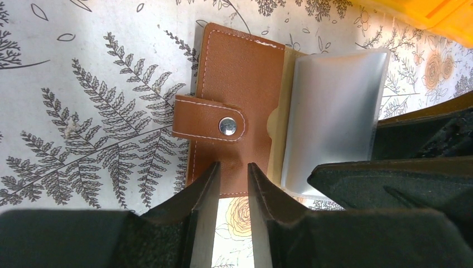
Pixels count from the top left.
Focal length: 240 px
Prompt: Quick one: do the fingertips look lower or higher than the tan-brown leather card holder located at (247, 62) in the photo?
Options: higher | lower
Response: lower

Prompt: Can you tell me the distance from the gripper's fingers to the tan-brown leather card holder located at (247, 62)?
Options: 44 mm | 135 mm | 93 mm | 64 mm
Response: 64 mm

